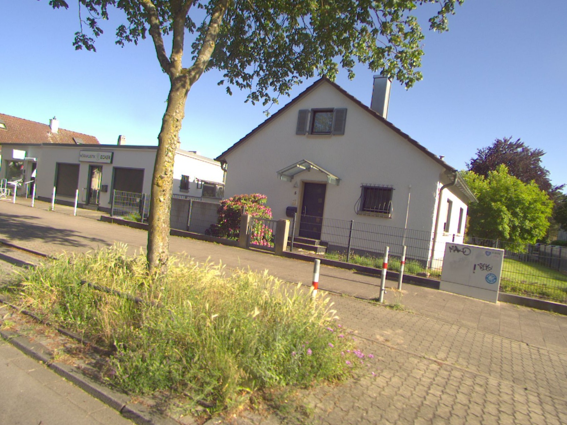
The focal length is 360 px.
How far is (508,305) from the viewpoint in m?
7.16

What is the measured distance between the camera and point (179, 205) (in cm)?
1399

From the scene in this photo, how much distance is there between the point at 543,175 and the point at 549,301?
40.3m

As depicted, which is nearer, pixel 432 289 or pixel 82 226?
pixel 432 289

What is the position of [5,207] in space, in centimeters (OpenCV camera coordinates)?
(-1298, -22, 1737)

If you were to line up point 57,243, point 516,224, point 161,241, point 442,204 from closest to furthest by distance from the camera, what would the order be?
point 161,241 < point 57,243 < point 442,204 < point 516,224

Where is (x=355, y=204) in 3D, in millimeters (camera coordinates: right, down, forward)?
(2495, -264, 12328)

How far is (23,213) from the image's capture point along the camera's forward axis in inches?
593

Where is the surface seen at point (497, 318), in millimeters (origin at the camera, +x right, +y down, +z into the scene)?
(3720, 1772, 6071)

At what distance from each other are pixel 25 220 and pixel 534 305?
51.1ft

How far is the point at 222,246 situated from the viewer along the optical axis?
11.4 m

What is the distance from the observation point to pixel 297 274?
816 cm

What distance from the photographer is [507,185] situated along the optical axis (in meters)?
22.7

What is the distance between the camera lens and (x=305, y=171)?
43.8 feet

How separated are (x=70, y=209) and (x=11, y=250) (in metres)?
13.0

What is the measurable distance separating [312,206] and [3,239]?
905 centimetres

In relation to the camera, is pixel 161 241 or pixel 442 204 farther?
pixel 442 204

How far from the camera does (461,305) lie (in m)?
6.63

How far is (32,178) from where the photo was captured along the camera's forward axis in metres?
26.6

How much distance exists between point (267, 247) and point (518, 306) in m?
7.40

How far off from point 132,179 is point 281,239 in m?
11.7

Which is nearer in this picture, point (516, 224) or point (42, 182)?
point (516, 224)

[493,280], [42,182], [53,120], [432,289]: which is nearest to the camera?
[493,280]
